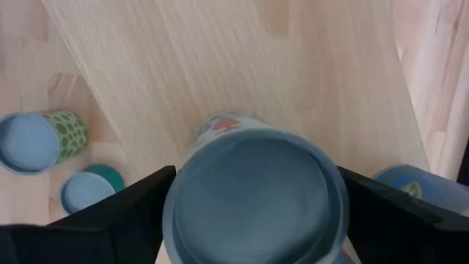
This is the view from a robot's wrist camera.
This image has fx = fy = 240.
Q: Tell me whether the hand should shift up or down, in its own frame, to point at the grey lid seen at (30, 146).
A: Down.
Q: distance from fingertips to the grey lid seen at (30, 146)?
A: Around 253 millimetres.
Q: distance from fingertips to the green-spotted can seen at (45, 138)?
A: Around 240 millimetres.
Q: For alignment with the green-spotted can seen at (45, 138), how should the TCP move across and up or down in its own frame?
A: Left by 201 millimetres; down by 33 millimetres.
